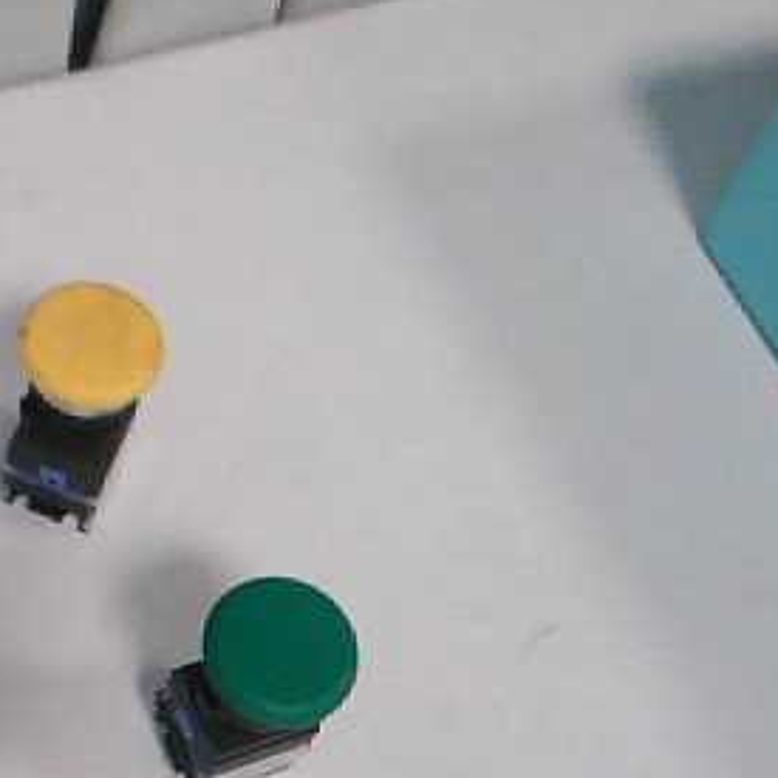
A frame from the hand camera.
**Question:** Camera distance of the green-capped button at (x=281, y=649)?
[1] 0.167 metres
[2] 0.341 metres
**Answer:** 2

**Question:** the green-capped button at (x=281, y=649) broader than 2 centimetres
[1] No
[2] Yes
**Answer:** 2

